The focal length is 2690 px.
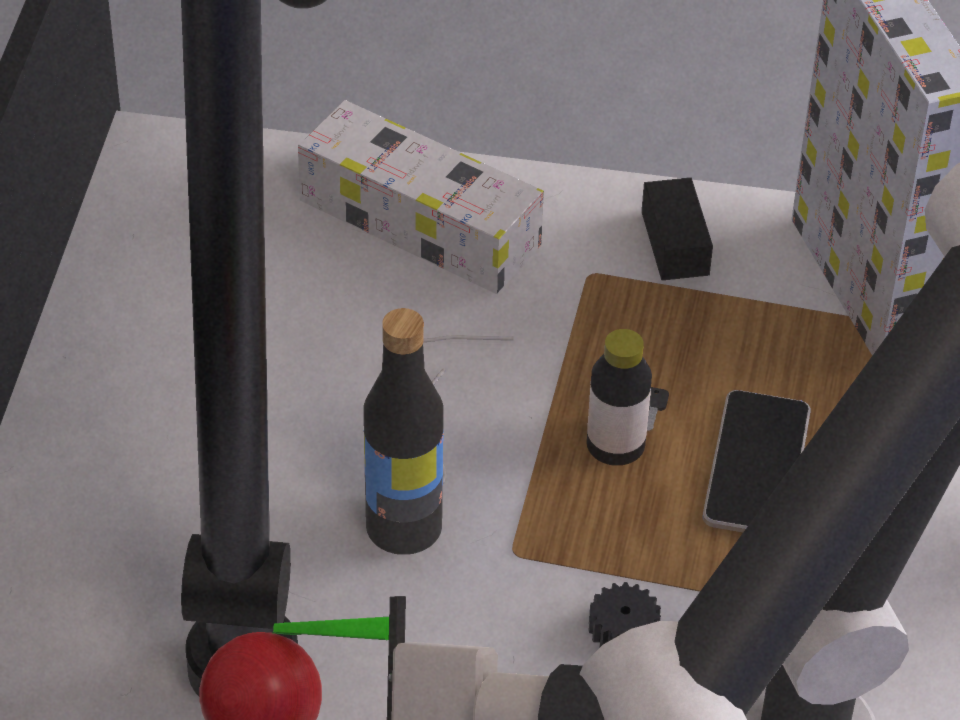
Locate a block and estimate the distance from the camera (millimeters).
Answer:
(676,229), 2284 millimeters

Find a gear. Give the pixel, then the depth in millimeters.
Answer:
(621, 611), 2034 millimeters

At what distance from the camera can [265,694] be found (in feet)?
5.42

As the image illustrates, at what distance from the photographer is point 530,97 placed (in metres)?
3.37

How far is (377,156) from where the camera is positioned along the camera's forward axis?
2296mm

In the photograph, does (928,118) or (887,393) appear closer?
(887,393)

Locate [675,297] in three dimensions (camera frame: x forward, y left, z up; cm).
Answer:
(228.0, -16.6, 5.3)

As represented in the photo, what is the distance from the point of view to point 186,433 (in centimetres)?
217.0

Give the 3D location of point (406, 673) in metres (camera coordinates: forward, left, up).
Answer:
(1.631, 0.045, -0.190)

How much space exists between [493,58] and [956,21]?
606mm

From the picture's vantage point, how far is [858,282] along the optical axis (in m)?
2.23

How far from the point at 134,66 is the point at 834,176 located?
1.39m

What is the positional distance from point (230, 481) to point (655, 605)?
372 millimetres

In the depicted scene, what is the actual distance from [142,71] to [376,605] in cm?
148.1

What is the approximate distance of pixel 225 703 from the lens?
166.0 centimetres

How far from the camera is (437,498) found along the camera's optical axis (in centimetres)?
206.3

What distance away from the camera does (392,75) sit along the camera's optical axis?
3.39 meters

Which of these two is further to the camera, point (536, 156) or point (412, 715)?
point (536, 156)

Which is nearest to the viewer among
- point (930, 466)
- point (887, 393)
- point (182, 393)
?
point (887, 393)
